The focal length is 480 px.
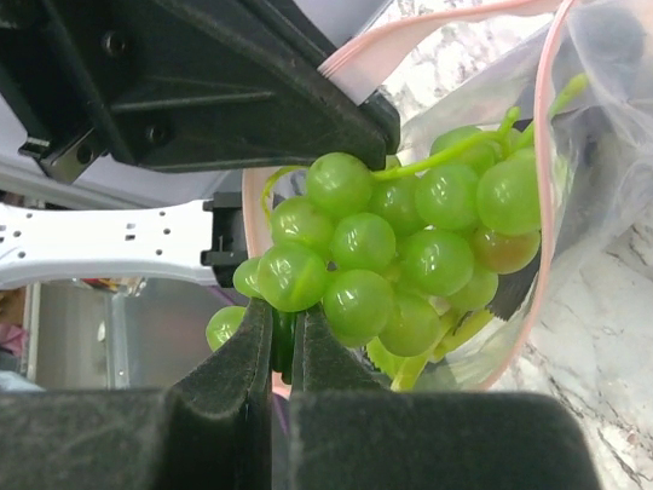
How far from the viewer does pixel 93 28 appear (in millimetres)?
118

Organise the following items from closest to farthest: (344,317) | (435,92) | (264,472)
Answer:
1. (264,472)
2. (344,317)
3. (435,92)

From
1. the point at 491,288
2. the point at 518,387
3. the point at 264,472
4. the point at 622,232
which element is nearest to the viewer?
the point at 264,472

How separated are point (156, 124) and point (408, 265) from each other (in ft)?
0.290

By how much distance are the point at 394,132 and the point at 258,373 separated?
0.259 feet

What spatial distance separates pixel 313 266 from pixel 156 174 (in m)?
0.636

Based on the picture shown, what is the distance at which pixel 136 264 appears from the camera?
376mm

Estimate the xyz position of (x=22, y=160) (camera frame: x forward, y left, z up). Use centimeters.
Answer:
(59.5, 39.3, 10.9)

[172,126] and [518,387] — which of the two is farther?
[518,387]

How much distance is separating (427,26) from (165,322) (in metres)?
0.694

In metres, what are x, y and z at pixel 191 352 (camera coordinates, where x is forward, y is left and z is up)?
(0.653, 0.187, -0.149)

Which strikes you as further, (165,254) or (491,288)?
(165,254)

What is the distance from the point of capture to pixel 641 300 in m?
0.301

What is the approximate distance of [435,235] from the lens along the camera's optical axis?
0.129m

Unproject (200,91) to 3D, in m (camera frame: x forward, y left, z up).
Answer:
(0.132, 0.036, 0.043)

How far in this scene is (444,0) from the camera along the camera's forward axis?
0.475m

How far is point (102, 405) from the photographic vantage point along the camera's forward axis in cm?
3.3

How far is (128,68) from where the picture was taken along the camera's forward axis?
0.132 metres

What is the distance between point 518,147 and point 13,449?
130mm

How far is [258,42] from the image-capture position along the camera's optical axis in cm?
11.7

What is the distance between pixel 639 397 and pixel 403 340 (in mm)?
243

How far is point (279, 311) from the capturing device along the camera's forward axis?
4.93 inches

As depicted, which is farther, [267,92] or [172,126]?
[172,126]
